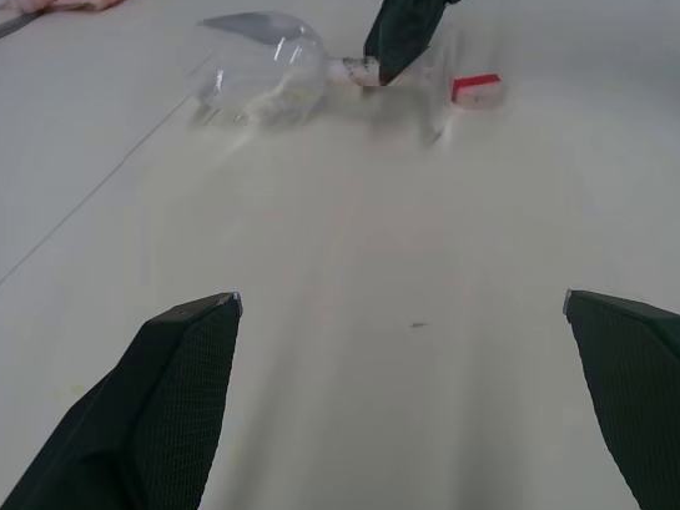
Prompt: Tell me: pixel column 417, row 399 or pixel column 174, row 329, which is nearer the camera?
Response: pixel column 174, row 329

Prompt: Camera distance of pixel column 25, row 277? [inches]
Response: 11.0 in

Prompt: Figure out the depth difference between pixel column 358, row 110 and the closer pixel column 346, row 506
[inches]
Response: 7.4 in

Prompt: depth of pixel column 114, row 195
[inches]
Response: 12.6 in

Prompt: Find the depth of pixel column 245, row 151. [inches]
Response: 13.3 in

